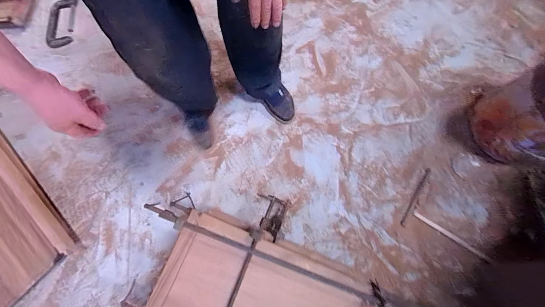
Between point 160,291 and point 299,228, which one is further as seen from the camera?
point 299,228

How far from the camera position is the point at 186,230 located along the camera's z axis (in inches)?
25.19

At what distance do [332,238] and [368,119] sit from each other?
0.450m

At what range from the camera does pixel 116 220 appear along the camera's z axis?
89.2cm

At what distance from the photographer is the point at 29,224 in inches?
31.80

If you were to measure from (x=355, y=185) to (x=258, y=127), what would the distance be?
408 mm

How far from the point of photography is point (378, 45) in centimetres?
99.0

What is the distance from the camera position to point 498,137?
2.666ft

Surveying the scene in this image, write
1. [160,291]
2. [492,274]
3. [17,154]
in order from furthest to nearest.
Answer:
[17,154], [492,274], [160,291]

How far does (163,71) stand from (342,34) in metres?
0.788

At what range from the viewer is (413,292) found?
774 millimetres

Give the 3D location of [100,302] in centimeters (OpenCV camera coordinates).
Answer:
(-56.7, 49.0, 81.9)

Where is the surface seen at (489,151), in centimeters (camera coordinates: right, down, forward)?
(76.0, -0.7, 87.3)

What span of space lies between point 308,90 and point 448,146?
1.765 ft

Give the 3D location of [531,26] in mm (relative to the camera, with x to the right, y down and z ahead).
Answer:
(1039, -508, 998)

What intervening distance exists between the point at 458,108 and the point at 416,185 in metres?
0.347

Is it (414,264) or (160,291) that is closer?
(160,291)

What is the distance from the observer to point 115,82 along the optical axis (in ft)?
3.322

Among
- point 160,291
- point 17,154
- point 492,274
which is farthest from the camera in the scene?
point 17,154

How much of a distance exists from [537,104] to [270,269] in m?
0.848

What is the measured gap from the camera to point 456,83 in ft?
3.031

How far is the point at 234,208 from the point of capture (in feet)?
2.889

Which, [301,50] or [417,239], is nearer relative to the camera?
[417,239]
